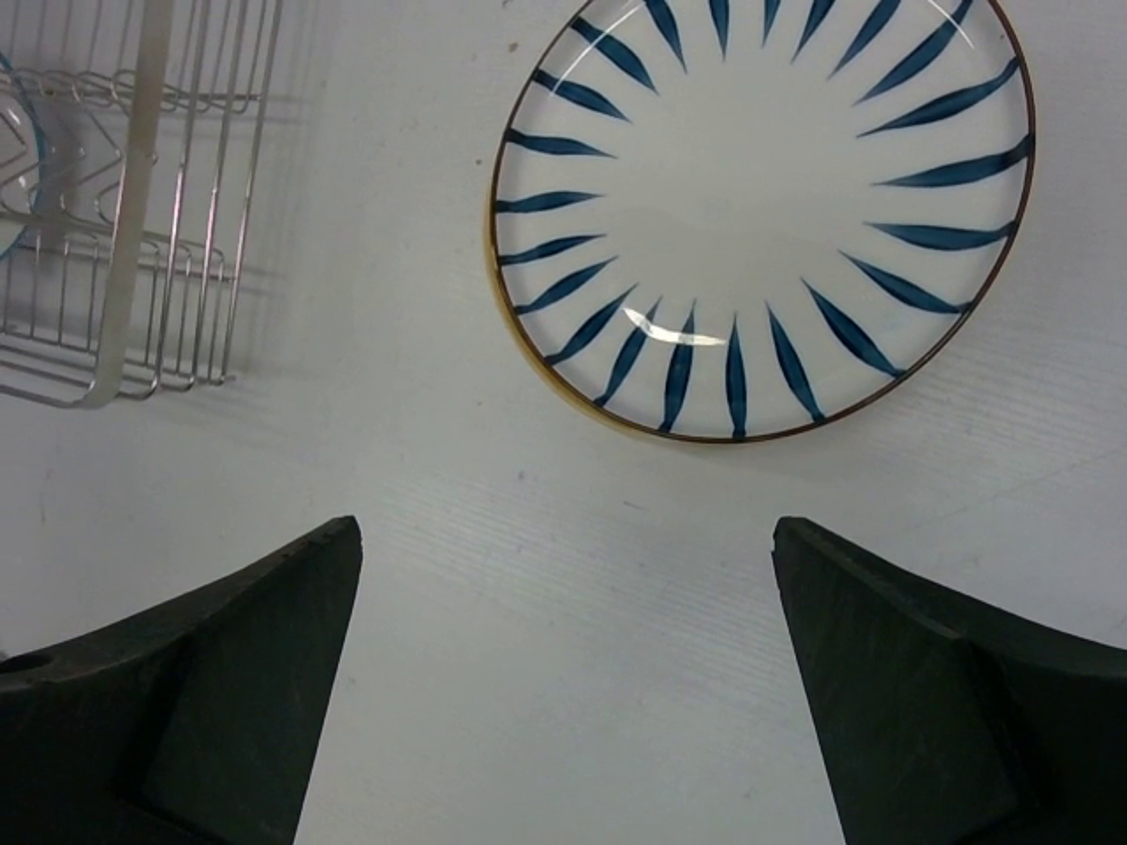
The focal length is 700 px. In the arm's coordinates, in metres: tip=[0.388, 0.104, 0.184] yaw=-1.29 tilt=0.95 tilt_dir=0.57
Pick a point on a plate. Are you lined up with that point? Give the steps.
Plate: at (761, 201)
Going straight down, the gripper lands at: (720, 493)
Error right in the image ≈ 0.030 m
Error up in the image ≈ 0.115 m
Image right, in the arm's axes = (cos(yaw), sin(yaw)) = (cos(-1.29), sin(-1.29)) = (0.277, -0.961)
Image up, in the arm's axes = (-sin(yaw), cos(yaw)) = (0.961, 0.277)
Move = error right × image right + error up × image up = 0.030 × (0.277, -0.961) + 0.115 × (0.961, 0.277) = (0.119, 0.003) m
Target = tip + move = (0.388, 0.104) + (0.119, 0.003) = (0.507, 0.107) m
Length of the move = √(0.119² + 0.003²) = 0.119 m
Lined up (within 0.02 m)? 0.119 ≥ 0.02, so no
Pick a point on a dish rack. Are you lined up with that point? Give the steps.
Dish rack: at (143, 92)
Going straight down, the gripper lands at: (720, 493)
Error right in the image ≈ -0.249 m
Error up in the image ≈ 0.195 m
Image right, in the arm's axes = (cos(yaw), sin(yaw)) = (cos(-1.29), sin(-1.29)) = (0.277, -0.961)
Image up, in the arm's axes = (-sin(yaw), cos(yaw)) = (0.961, 0.277)
Move = error right × image right + error up × image up = -0.249 × (0.277, -0.961) + 0.195 × (0.961, 0.277) = (0.118, 0.293) m
Target = tip + move = (0.388, 0.104) + (0.118, 0.293) = (0.506, 0.397) m
Length of the move = √(0.118² + 0.293²) = 0.316 m
Lined up (within 0.02 m)? 0.316 ≥ 0.02, so no
